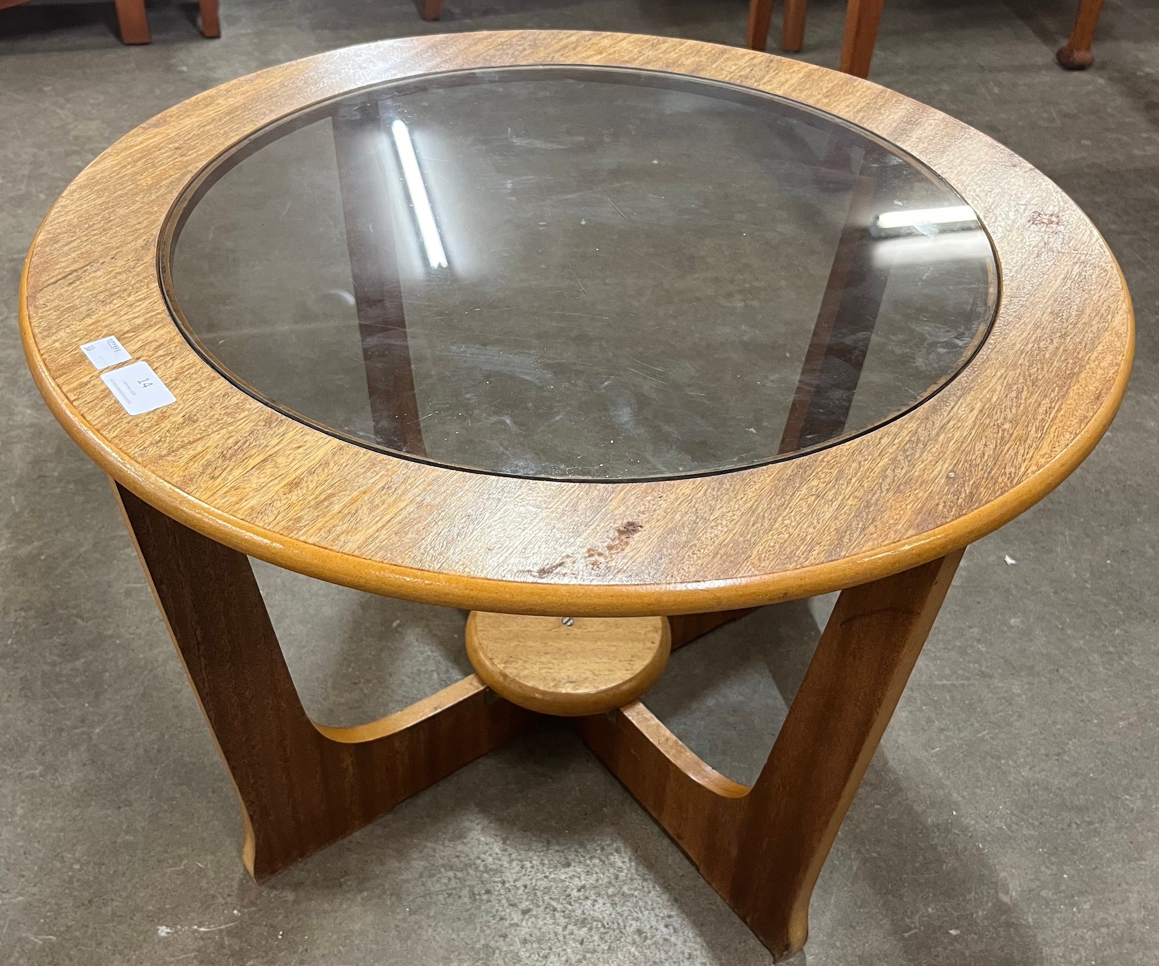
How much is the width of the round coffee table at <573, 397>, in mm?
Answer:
707mm
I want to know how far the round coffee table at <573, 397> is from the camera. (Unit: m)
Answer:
1.062m
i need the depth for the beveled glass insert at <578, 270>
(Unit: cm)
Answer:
119.2cm
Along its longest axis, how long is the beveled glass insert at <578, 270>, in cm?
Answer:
56.7cm
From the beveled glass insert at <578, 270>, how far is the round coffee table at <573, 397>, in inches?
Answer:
6.3in
